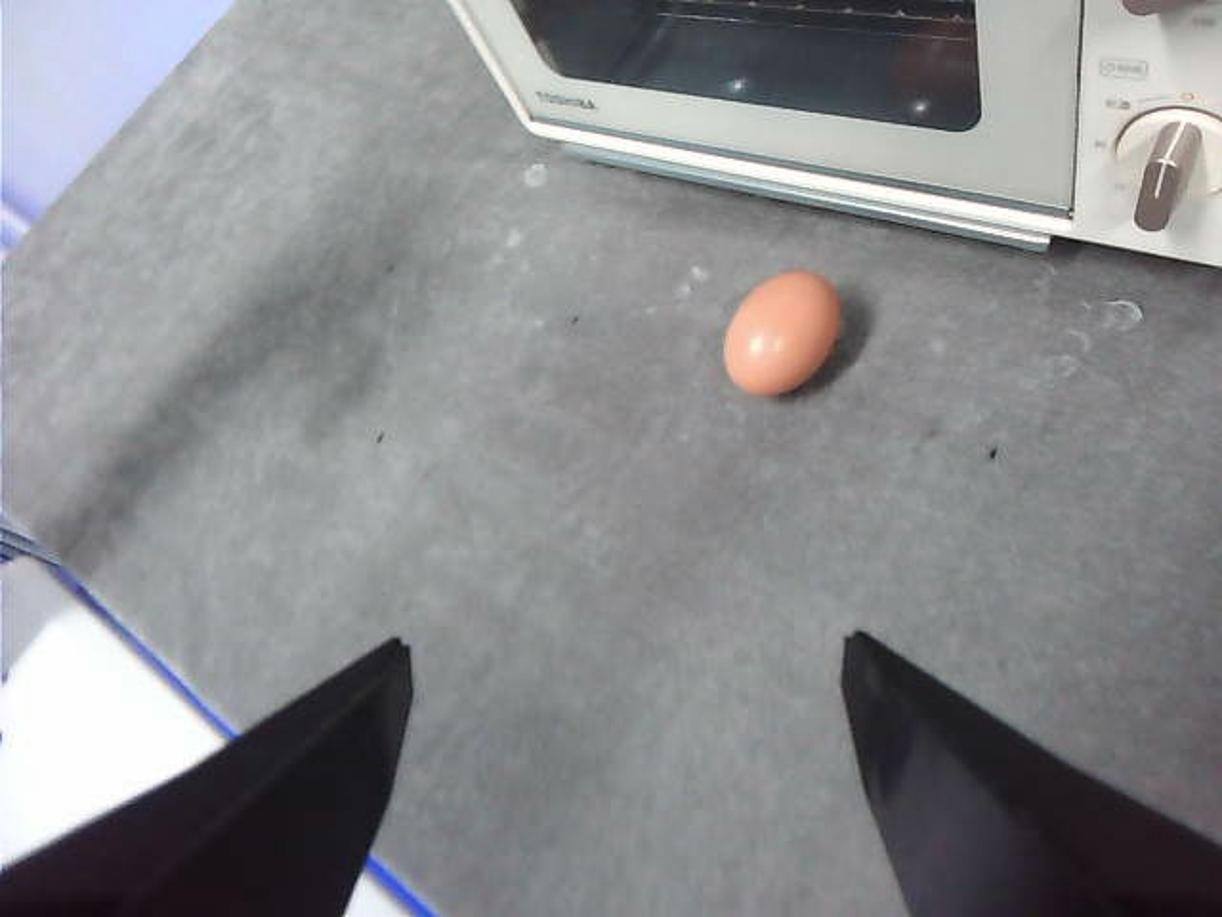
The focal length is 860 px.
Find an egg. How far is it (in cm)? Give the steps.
Location: (783, 329)
Opposite edges: (753, 392), (812, 274)
Span in pixels = sqrt((812 - 753)**2 + (392 - 274)**2) = 132 px
Real span ~ 5.6 cm
Distance from the camera = focal length * real span / span in pixels = 860 * 5.6 / 132 = 36.5 cm
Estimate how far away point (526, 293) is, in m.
0.47
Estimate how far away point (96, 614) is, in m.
0.48
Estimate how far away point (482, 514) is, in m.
0.41
